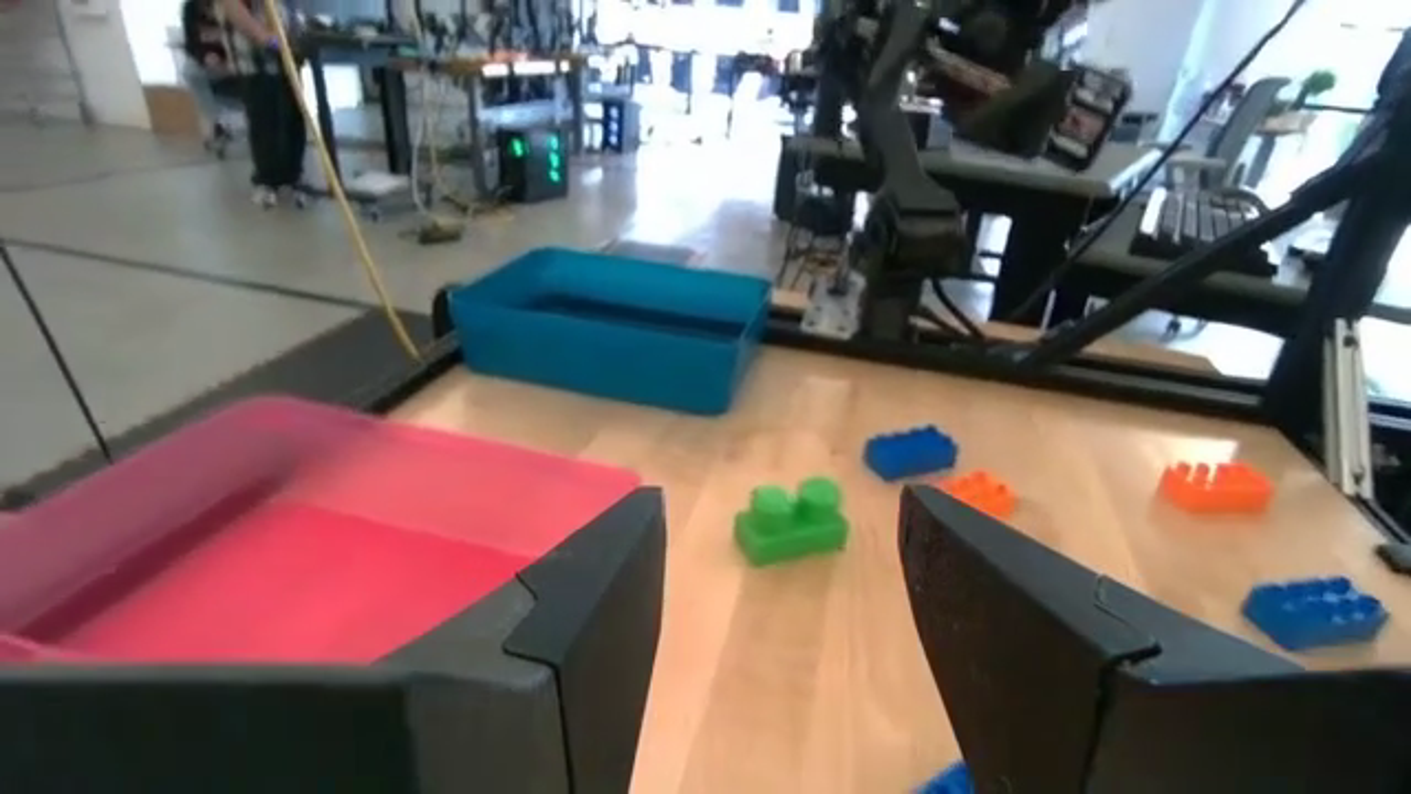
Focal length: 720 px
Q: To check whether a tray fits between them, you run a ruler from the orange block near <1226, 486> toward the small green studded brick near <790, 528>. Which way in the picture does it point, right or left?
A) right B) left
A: B
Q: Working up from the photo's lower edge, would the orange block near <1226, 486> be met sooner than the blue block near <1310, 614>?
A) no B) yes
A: A
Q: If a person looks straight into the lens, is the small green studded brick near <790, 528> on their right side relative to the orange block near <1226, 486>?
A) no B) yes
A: B
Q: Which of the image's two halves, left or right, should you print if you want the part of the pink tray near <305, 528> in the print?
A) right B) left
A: B
